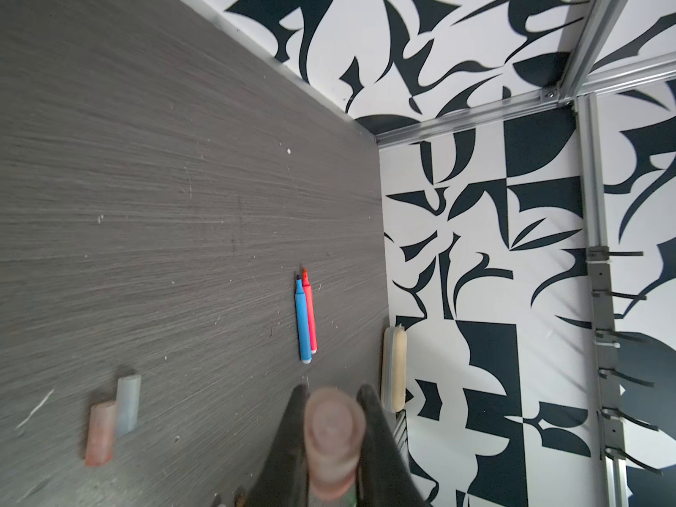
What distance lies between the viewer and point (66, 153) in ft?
0.650

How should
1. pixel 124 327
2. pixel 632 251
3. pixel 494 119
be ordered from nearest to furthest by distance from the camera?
pixel 124 327 → pixel 632 251 → pixel 494 119

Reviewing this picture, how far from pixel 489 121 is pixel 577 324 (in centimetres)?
47.4

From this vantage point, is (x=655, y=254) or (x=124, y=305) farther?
(x=655, y=254)

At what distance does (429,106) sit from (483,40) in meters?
0.210

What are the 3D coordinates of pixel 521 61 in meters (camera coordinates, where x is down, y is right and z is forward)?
(-0.333, 0.339, 0.519)

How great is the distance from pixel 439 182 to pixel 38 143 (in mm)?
751

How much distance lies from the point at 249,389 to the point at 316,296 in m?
0.173

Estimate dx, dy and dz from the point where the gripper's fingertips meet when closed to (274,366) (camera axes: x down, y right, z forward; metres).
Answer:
(0.094, -0.081, 0.286)

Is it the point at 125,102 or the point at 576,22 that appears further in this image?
the point at 576,22

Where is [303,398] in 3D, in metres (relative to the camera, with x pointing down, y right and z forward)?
(0.038, -0.010, 0.082)

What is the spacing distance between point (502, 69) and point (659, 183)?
1.212 feet

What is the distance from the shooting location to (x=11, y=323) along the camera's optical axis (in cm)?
17.4

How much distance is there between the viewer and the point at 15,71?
17.6 centimetres

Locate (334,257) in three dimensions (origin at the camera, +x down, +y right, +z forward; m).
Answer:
(0.006, -0.007, 0.533)

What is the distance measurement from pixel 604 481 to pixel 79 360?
93.9 centimetres

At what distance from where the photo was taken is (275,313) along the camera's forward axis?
15.18 inches

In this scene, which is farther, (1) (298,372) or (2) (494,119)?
(2) (494,119)

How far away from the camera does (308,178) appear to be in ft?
1.533

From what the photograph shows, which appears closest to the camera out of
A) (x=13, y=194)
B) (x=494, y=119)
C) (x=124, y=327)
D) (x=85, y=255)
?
(x=13, y=194)

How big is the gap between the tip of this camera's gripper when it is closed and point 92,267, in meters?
0.219

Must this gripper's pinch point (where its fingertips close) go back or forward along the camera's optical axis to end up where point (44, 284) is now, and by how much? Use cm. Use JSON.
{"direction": "forward", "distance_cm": 9.1}

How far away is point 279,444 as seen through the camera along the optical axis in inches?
2.62

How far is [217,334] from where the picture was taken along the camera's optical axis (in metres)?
0.305

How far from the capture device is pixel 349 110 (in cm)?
63.3

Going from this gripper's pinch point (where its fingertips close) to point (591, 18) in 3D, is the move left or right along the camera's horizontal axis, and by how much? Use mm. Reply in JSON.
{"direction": "right", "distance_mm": 351}

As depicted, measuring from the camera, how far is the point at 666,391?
0.575 m
